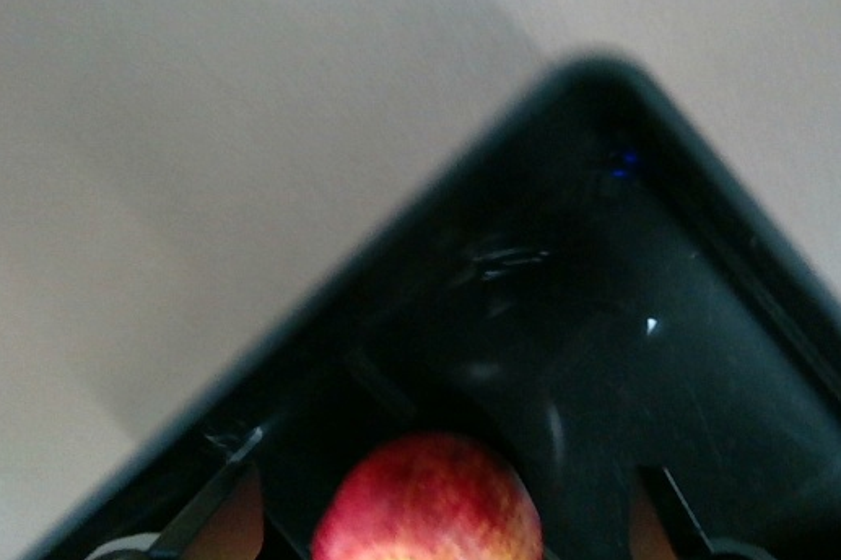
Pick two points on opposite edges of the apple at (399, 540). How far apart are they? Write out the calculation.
Physical size ≈ 7.3 cm
Endpoints: (313, 540), (540, 540)
Size in the image = 540 - 313 = 227 px
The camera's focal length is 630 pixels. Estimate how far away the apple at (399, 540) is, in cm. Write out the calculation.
Distance = focal length * physical size / size in the image = 630 * 7.3 / 227 = 20.3 cm
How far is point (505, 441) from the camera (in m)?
0.245
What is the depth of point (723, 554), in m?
0.112
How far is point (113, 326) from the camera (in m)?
0.281
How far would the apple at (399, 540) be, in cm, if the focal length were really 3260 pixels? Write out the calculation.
Distance = focal length * physical size / size in the image = 3260 * 7.3 / 227 = 104.8 cm
